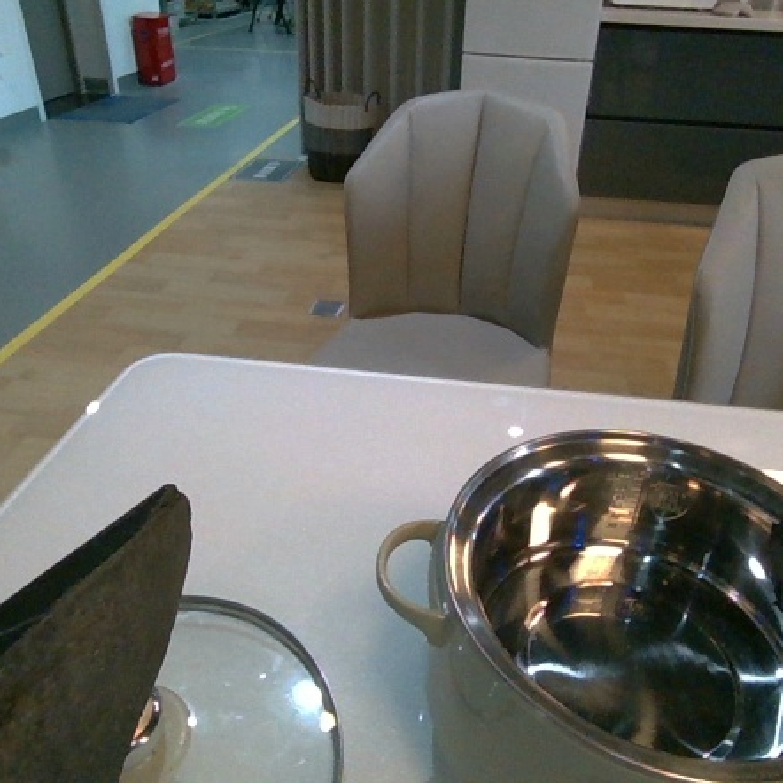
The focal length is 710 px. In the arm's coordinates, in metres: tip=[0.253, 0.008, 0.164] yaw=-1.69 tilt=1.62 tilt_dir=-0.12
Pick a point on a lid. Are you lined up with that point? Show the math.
Lid: pixel (247, 686)
Spot straight below the gripper: below the image
Error right in the image ≈ -0.107 m
Error up in the image ≈ 0.238 m
Image right, in the arm's axes = (cos(yaw), sin(yaw)) = (cos(-1.69), sin(-1.69)) = (-0.119, -0.993)
Image up, in the arm's axes = (-sin(yaw), cos(yaw)) = (0.993, -0.119)
Move = error right × image right + error up × image up = -0.107 × (-0.119, -0.993) + 0.238 × (0.993, -0.119) = (0.249, 0.078) m
New position = tip + move = (0.253, 0.008) + (0.249, 0.078) = (0.502, 0.086) m
Distance to move = √(0.249² + 0.078²) = 0.261 m
Lined up (within 0.02 m)? 0.261 ≥ 0.02, so no
